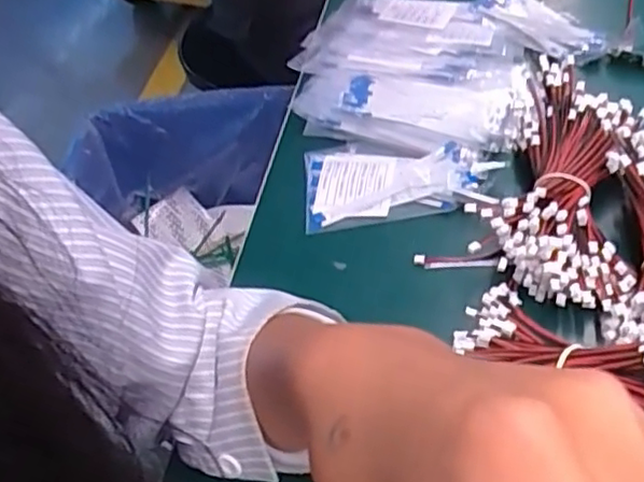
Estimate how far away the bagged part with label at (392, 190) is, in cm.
50.8
